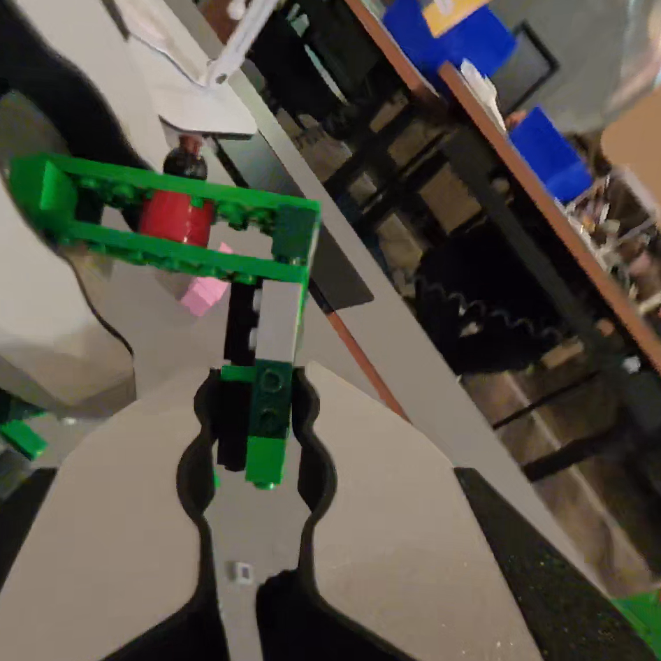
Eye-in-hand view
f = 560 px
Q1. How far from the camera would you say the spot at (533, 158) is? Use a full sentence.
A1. Measured from the camera, the spot at (533, 158) is 1770 mm away.

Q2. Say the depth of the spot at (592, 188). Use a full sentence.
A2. The z-distance from the camera to the spot at (592, 188) is 1598 mm.

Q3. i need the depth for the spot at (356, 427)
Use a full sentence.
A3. The picture puts the spot at (356, 427) at a depth of 104 mm.

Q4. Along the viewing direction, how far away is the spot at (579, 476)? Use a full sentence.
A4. In camera coordinates, the spot at (579, 476) has a depth of 3731 mm.

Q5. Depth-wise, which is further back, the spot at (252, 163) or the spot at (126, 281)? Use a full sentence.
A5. Measured from the camera, the farther of the spot at (252, 163) and the spot at (126, 281) is the spot at (252, 163).

